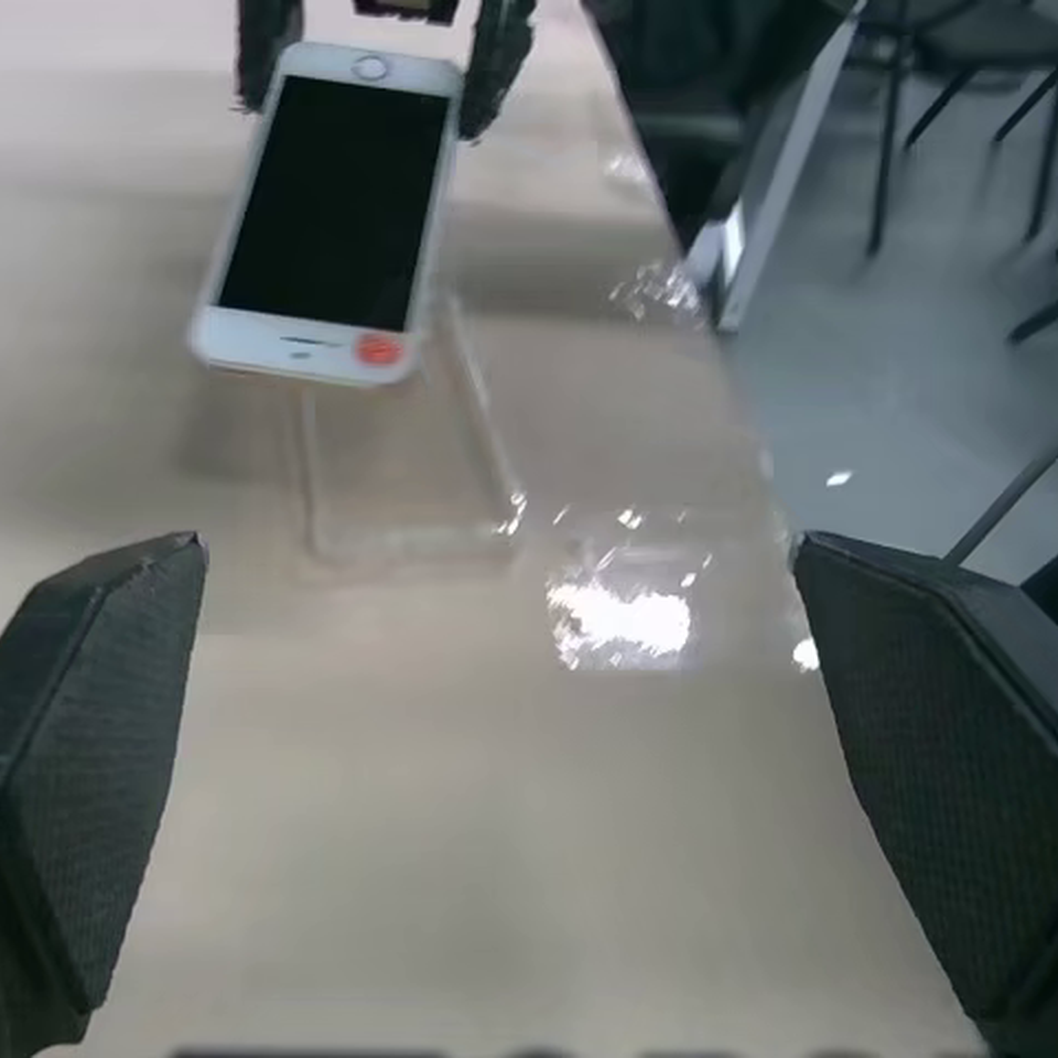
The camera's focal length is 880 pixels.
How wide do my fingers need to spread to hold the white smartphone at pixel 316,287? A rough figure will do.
About 5 cm.

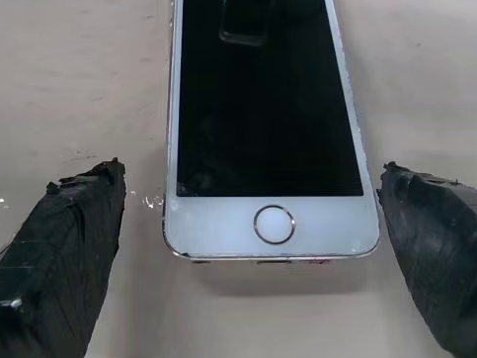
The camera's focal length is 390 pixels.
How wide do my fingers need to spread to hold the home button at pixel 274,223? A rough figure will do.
About 1 cm.

